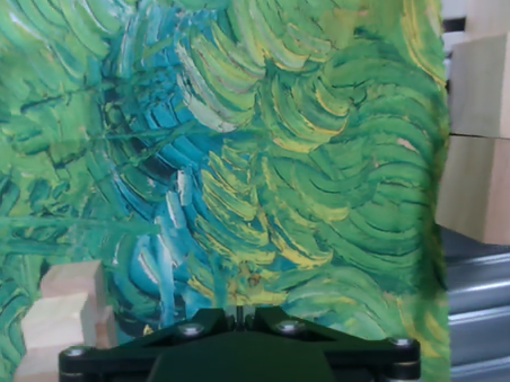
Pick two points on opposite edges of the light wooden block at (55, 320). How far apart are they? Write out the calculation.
Actual size ≈ 4.1 cm
Edges: (21, 323), (97, 318)
Size in the image = √((97 - 21)² + (323 - 318)²) = 76 px
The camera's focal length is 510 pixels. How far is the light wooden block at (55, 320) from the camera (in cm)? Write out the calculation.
Distance from the camera = focal length · actual size / size in the image = 510 · 4.1 / 76 = 27.5 cm
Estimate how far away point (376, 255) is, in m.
0.348
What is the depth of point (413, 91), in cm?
33.4
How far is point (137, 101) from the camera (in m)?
0.316
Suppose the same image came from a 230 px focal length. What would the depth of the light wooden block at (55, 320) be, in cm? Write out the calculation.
Distance from the camera = focal length · actual size / size in the image = 230 · 4.1 / 76 = 12.4 cm
